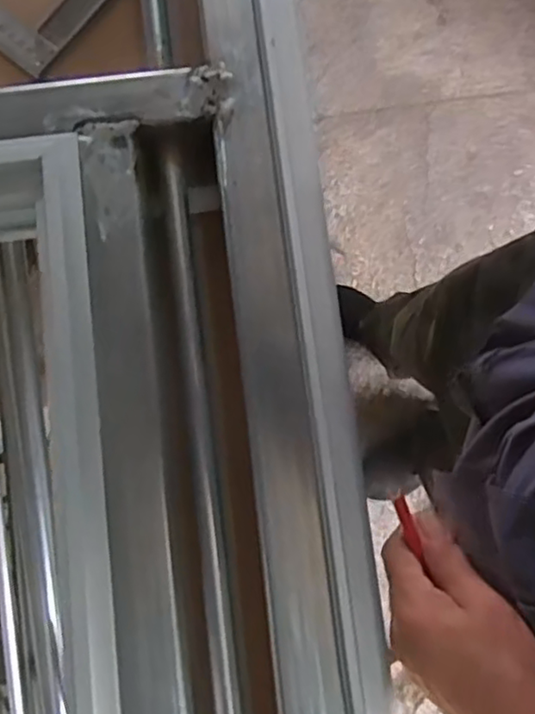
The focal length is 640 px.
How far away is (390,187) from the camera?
1424 millimetres

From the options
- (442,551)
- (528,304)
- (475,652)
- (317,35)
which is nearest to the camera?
(475,652)

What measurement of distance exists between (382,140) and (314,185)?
3.552 ft

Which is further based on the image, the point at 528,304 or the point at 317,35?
the point at 317,35

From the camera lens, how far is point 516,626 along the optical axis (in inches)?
15.67

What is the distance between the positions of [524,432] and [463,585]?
0.102 meters

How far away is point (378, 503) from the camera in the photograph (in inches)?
53.47

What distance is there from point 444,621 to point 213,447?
18.0 centimetres

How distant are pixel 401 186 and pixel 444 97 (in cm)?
23.3

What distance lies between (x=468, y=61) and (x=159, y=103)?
1.268 meters

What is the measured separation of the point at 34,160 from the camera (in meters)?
0.395

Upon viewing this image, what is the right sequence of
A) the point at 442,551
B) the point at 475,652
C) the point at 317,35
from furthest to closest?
the point at 317,35, the point at 442,551, the point at 475,652

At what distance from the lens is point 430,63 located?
1.435m

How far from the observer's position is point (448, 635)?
1.289 ft

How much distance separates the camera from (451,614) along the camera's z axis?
15.83 inches

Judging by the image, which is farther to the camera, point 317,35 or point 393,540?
point 317,35

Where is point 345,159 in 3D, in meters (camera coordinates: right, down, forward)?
(0.175, -0.449, 1.414)

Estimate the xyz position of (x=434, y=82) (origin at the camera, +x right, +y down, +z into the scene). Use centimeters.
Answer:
(38.5, -63.5, 143.0)

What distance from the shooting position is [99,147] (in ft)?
1.338

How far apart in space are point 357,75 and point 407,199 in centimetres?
31.0

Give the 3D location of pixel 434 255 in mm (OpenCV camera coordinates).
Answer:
(369, -229, 1417)

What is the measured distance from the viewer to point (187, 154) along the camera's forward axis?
45.2 cm

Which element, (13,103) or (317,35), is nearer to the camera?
(13,103)
